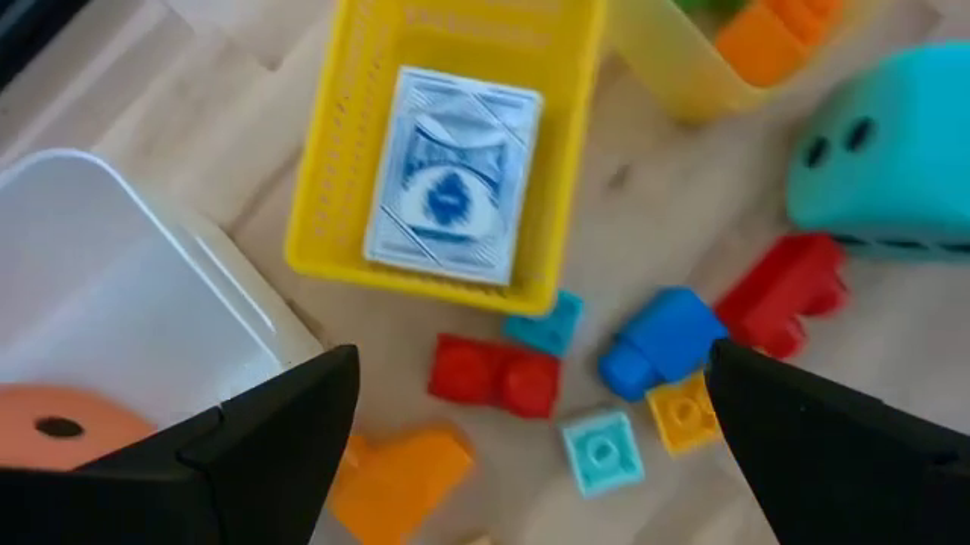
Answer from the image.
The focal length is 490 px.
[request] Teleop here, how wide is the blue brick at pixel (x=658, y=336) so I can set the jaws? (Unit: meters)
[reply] Approx. 0.04 meters
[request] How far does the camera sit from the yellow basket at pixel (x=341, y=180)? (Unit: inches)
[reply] Approx. 9 inches
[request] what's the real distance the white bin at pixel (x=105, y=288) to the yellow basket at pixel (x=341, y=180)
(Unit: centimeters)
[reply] Approx. 14 centimeters
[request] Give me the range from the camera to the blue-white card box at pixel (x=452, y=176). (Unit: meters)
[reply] Approx. 0.22 meters
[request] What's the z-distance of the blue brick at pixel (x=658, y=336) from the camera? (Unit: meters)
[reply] Approx. 0.23 meters
